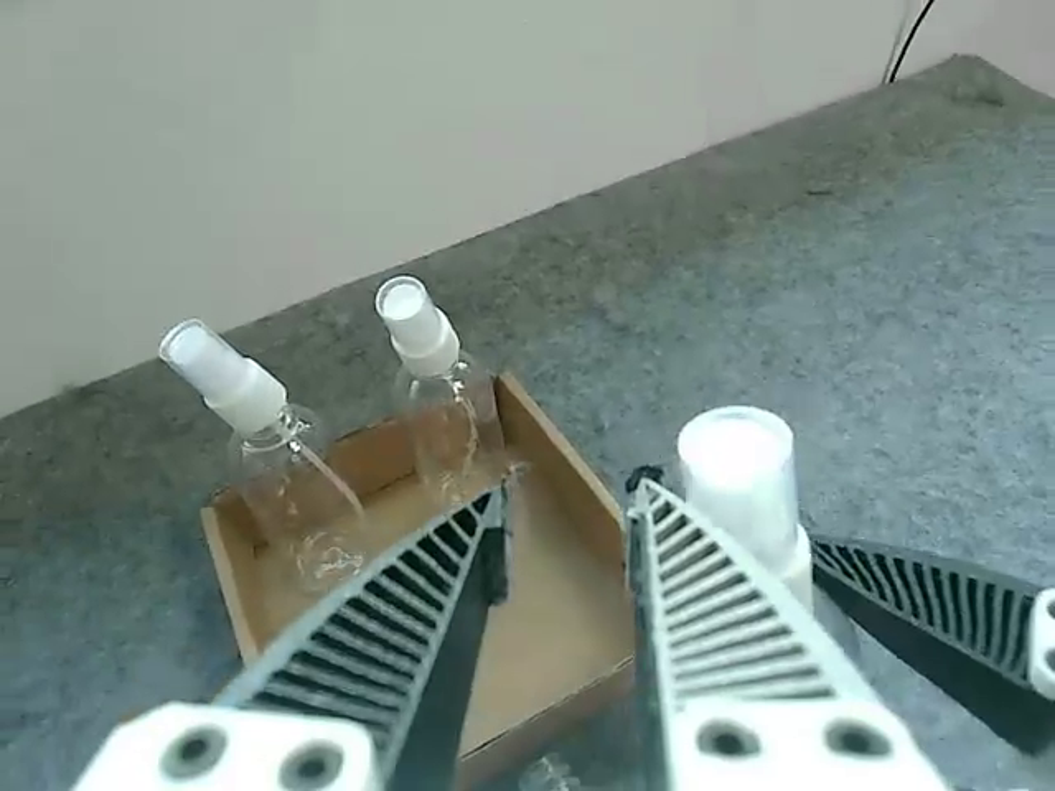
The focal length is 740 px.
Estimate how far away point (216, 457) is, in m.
0.400
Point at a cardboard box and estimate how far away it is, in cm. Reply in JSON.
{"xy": [557, 641], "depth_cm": 31.1}
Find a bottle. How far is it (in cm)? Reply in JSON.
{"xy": [305, 510], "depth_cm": 31.0}
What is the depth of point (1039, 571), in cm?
31.7
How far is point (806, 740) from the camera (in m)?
0.073
